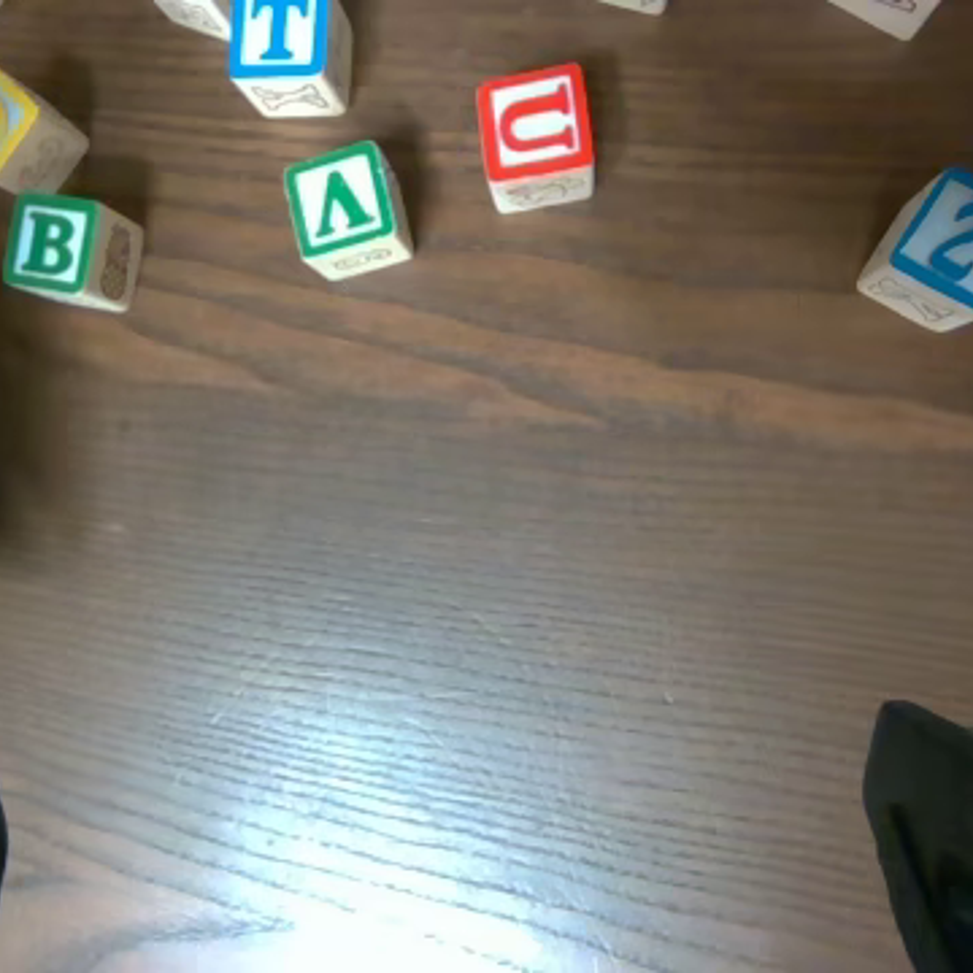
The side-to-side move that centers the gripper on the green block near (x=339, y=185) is 0.8 inches left.
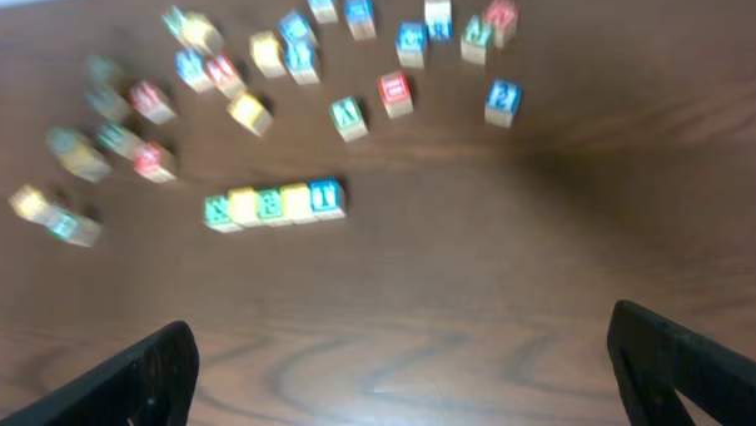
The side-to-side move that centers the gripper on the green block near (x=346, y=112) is 2.0 inches left.
